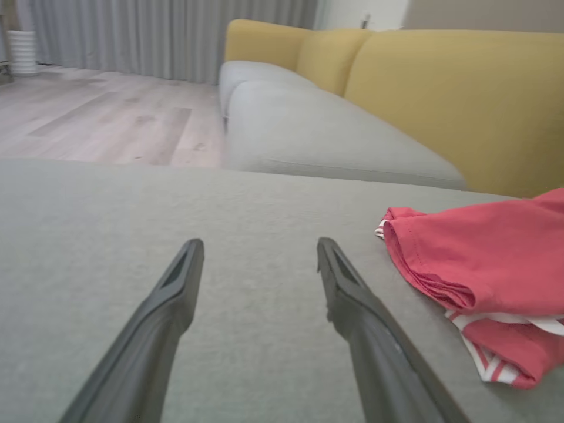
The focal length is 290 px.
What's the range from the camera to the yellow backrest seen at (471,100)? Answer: Its depth is about 31.4 inches.
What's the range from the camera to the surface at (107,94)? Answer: Its depth is about 84.5 inches.
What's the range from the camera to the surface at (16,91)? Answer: Its depth is about 74.1 inches.
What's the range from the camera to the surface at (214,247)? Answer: Its depth is about 9.6 inches.
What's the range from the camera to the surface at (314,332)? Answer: Its depth is about 7.5 inches.
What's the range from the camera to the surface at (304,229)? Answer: Its depth is about 11.4 inches.
